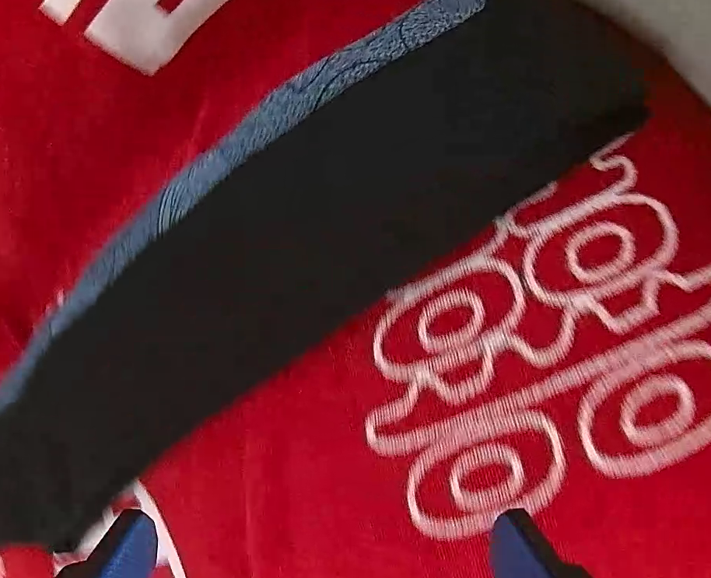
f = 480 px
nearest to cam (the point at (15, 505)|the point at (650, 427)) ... The point at (650, 427).
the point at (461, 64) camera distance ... 0.250m.
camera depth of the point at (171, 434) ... 0.299m.
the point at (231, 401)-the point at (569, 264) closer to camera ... The point at (569, 264).
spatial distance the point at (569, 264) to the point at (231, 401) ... 0.211m.
